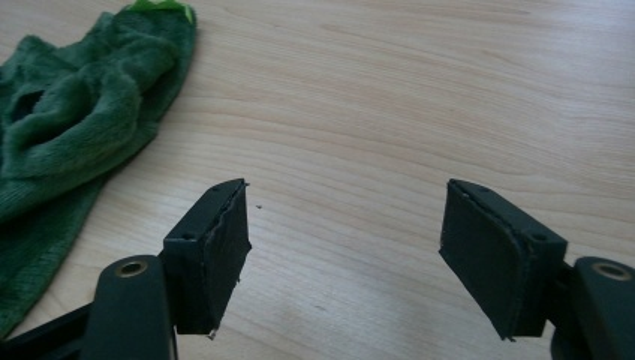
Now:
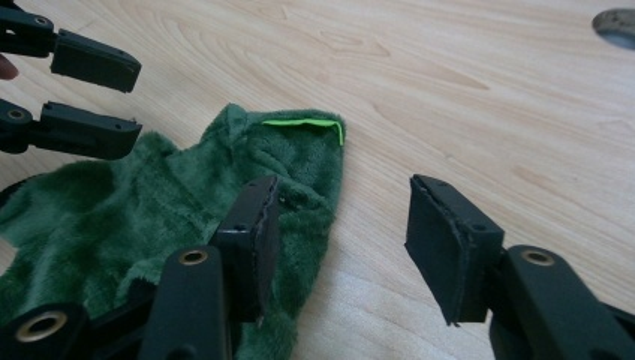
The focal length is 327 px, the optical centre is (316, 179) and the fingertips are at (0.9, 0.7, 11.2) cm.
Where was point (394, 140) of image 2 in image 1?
[238, 24]
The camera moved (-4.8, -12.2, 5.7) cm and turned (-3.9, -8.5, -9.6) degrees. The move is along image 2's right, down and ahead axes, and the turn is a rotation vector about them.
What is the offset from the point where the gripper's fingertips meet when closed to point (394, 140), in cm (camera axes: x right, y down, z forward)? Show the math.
Same point in image 1: (238, 24)
Lens distortion: small
With the camera's turn undone = (238, 24) rotated by (3.9, 8.5, 9.6) degrees = (315, -8)
Parallax in y = -8 - 140 = -148 px
Pixels from centre = -8 - 179 = -187 px
Depth = (focal length * move down - pixels from centre * move ahead) / parallax = (327 * (-12.2) - (-187) * 5.7) / (-148) = (-3989.4 - (-1065.9)) / (-148) = -2923.5 / (-148) = 19.8 cm
Right of the camera = (x - centre x) * depth / focal length = (394 - 316) * 19.8 / 327 = 4.7 cm
Down from the camera = (y - centre y) * depth / focal length = (140 - 179) * 19.8 / 327 = -2.4 cm
From the fingertips = (right, down, depth) - fingertips = (4.7, -2.4, 19.8) - (0.9, 0.7, 11.2) = (3.8, -3.1, 8.6) cm
Is that point where the fingertips would close? no
